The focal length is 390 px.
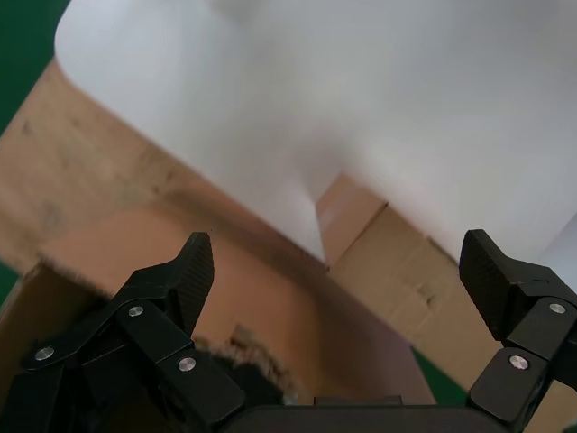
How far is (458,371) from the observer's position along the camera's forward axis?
0.223 meters

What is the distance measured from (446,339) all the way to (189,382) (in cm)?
18.3

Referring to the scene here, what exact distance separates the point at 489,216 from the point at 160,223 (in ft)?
1.205

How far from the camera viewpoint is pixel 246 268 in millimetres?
445

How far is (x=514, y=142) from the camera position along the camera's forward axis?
0.429 meters

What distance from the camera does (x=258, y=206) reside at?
466mm

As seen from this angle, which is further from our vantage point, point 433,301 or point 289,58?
point 289,58

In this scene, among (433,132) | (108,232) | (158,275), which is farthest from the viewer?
(433,132)

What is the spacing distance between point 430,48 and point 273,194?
237 millimetres

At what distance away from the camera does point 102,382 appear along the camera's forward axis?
3.95 inches

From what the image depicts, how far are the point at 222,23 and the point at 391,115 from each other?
0.701 feet

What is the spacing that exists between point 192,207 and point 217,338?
250mm

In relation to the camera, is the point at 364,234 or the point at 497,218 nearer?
the point at 364,234

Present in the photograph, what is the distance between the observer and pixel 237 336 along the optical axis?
29.5 cm

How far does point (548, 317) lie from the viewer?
9.9cm

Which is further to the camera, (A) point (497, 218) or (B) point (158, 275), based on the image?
(A) point (497, 218)

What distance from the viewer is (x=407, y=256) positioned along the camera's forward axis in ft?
0.713

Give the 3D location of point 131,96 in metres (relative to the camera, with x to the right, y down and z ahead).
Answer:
(-0.180, -0.137, 0.457)

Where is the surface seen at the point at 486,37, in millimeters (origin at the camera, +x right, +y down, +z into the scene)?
(215, -195, 417)

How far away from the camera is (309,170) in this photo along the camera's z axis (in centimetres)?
45.3

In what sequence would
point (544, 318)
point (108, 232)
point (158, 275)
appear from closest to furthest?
1. point (544, 318)
2. point (158, 275)
3. point (108, 232)

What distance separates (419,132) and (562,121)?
0.518 ft

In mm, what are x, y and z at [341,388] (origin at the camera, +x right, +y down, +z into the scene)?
(46, 149, 336)
